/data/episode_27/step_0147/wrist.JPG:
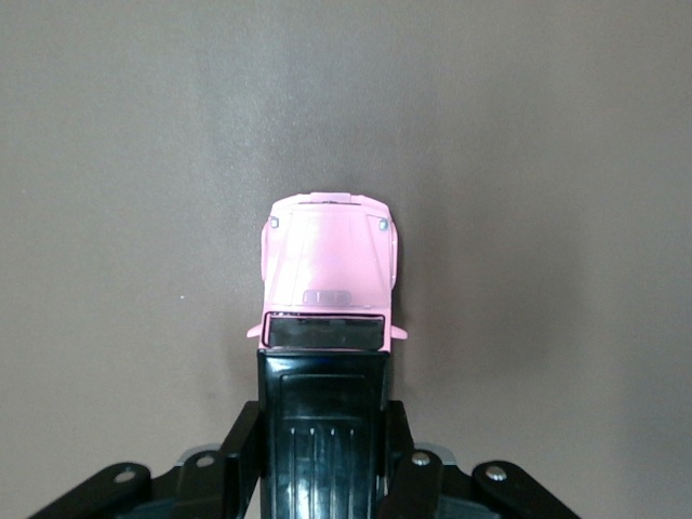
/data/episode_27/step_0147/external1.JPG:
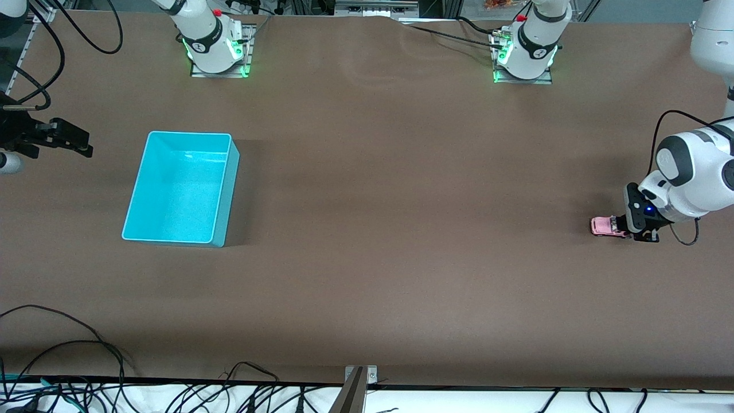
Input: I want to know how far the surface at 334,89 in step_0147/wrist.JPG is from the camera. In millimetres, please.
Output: 171 millimetres
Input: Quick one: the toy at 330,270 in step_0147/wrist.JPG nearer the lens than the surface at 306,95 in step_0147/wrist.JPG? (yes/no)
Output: yes
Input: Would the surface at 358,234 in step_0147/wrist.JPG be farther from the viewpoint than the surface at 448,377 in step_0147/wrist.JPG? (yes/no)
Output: no
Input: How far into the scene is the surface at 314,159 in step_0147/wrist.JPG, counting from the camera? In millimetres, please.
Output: 174 millimetres
